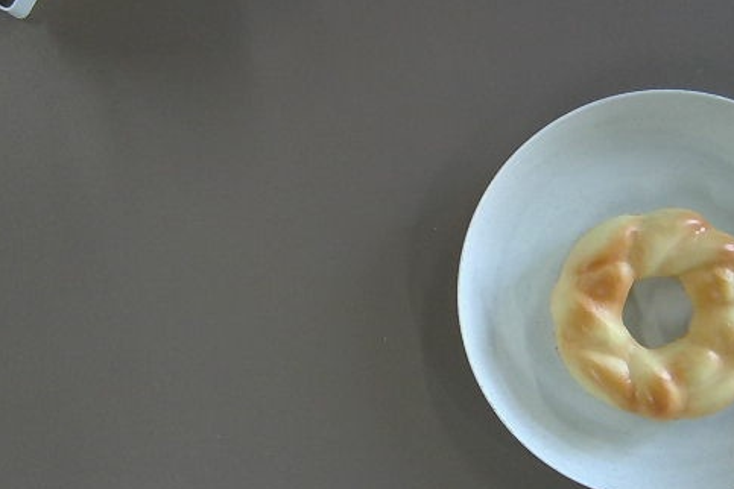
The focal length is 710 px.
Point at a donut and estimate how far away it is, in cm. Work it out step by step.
Location: (687, 378)
Opposite edges: (606, 399), (716, 230)
Size in the image = sqrt((716 - 606)**2 + (399 - 230)**2) = 202 px
Real size ~ 9.8 cm
Distance from the camera = focal length * real size / size in the image = 710 * 9.8 / 202 = 34.4 cm
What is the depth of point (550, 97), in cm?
37.7
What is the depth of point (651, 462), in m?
0.354
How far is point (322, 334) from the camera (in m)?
0.380
